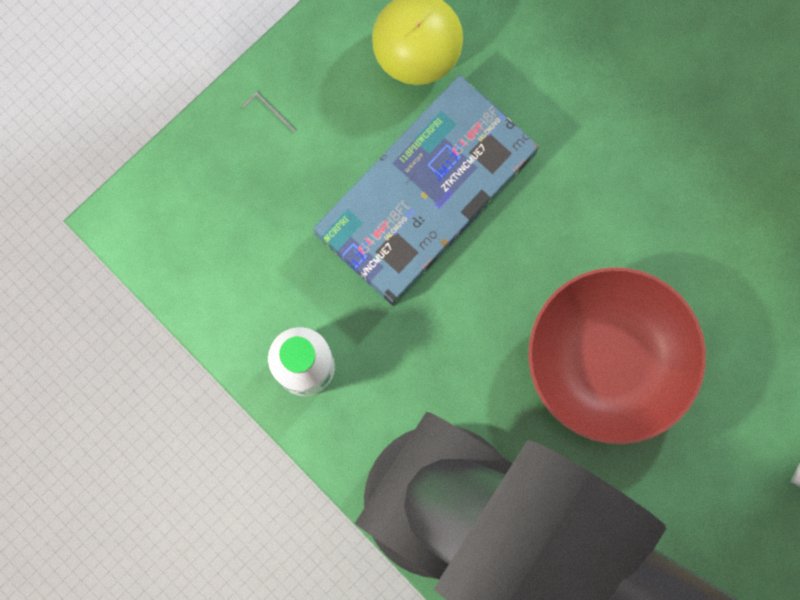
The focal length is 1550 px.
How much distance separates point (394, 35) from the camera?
53.52 inches

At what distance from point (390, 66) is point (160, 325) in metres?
0.899

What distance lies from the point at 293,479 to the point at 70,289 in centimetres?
41.4

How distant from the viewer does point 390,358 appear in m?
1.392

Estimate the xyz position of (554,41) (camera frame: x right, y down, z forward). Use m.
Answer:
(0.143, -0.239, 1.431)

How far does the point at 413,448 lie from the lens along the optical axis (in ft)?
4.123

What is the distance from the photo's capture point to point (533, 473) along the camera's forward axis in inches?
36.80

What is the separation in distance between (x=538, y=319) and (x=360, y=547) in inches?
34.04

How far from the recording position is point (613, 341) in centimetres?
139.0

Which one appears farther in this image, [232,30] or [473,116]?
[232,30]

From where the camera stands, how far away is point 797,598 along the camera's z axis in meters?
1.363

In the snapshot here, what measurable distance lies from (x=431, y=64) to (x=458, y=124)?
0.195 feet

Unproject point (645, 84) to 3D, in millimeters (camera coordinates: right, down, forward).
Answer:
(226, -199, 1426)

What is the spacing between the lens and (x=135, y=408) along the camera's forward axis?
85.03 inches

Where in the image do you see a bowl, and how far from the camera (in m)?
(617, 355), 1.388 m

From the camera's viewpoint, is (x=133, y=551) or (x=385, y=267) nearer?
(x=385, y=267)

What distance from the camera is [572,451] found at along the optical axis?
1381 millimetres

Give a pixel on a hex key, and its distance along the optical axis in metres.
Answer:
(269,106), 1.420 metres

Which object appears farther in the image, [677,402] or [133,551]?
[133,551]
